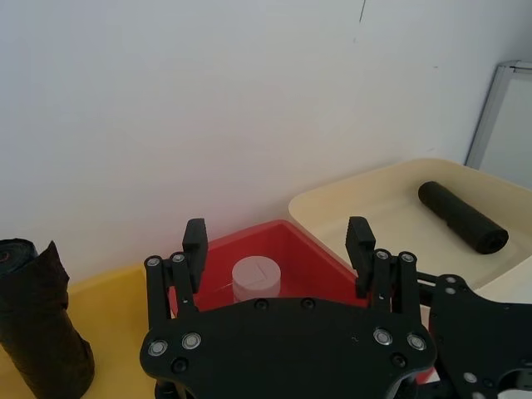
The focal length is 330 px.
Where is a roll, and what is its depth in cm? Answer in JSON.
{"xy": [483, 234], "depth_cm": 49.6}
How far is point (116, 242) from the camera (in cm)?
36.8
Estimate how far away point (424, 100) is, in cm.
60.3
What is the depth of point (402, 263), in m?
0.15
